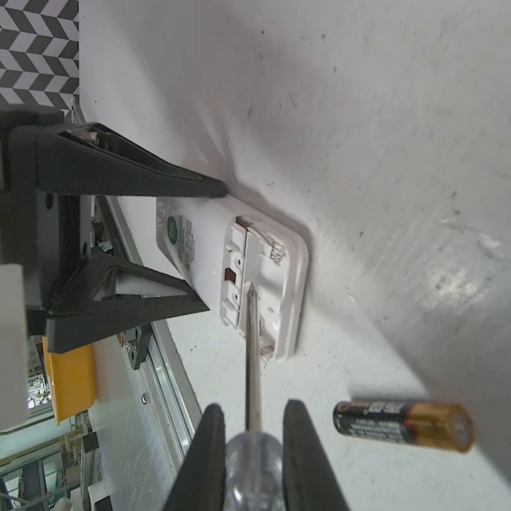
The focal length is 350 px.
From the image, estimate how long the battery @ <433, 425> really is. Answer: 4.1 cm
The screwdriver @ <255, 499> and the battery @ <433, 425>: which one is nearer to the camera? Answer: The screwdriver
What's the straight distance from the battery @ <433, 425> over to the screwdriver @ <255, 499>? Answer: 5.4 cm
